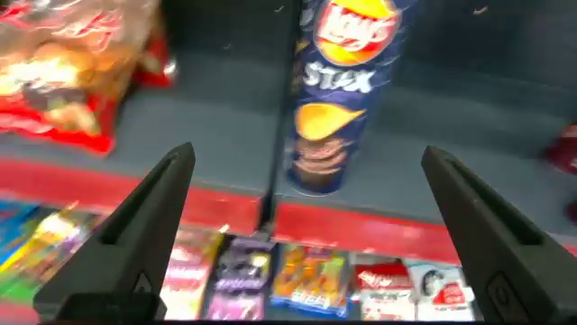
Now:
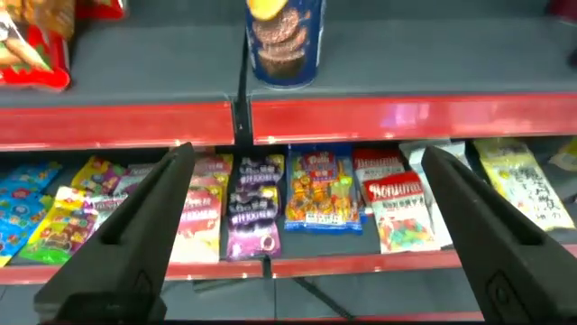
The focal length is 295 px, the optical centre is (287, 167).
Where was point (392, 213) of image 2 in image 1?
[379, 305]
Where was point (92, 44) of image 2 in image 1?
[137, 111]
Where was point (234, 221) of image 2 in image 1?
[219, 286]
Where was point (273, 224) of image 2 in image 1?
[258, 296]
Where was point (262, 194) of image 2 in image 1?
[252, 261]
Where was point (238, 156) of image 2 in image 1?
hidden
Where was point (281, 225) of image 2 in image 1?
[266, 298]
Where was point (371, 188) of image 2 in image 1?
[362, 274]
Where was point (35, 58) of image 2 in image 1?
[87, 121]
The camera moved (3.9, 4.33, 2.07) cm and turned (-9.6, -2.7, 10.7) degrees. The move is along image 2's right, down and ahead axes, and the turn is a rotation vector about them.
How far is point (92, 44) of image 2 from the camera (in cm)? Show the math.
Match in image 1: (137, 111)
Lens distortion: small
Corrected for the turn = (137, 111) rotated by (9.6, 2.7, -10.7) degrees = (136, 89)
Shift in y = 89 - 44 = 45 px
Pixels from centre = 89 - 167 = -78 px
Depth = (focal length · move down - pixels from centre · move ahead) / shift = (295 · 4.33 - (-78) · 2.07) / 45 = (1277.35 - (-161.46)) / 45 = 1438.81 / 45 = 32.0 cm
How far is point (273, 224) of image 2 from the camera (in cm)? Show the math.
Match in image 1: (258, 296)
Lens distortion: small
Corrected for the turn = (258, 296) rotated by (9.6, 2.7, -10.7) degrees = (292, 242)
Shift in x = 292 - 273 = 19 px
Pixels from centre = 292 - 287 = 5 px
Depth = (focal length · move right - pixels from centre · move ahead) / shift = (295 · 3.9 - 5 · 2.07) / 19 = (1150.5 - 10.35) / 19 = 1140.15 / 19 = 60.0 cm
